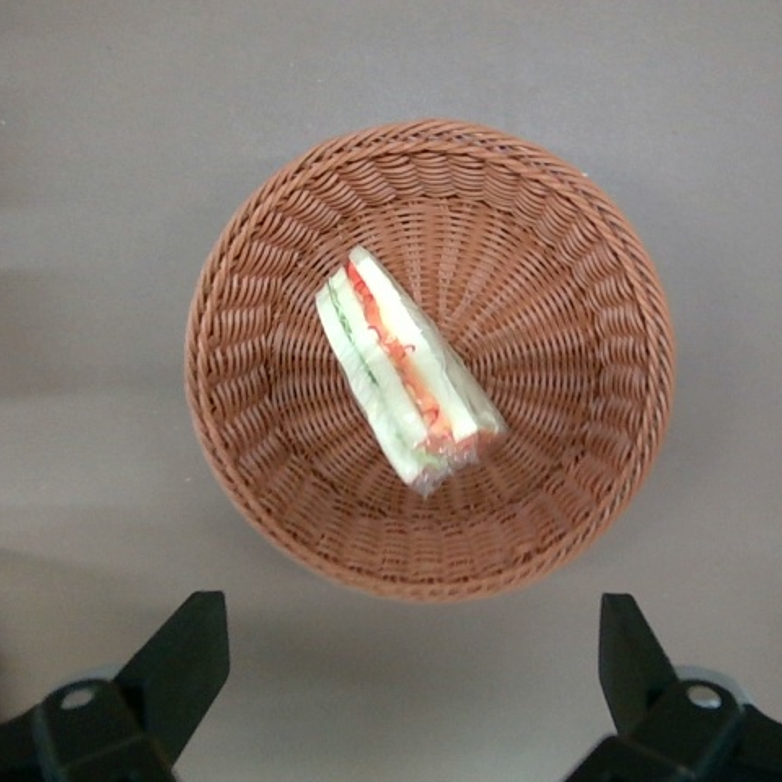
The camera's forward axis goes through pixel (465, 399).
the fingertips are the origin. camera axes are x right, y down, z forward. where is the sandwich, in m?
(-0.019, -0.066, 0.166)
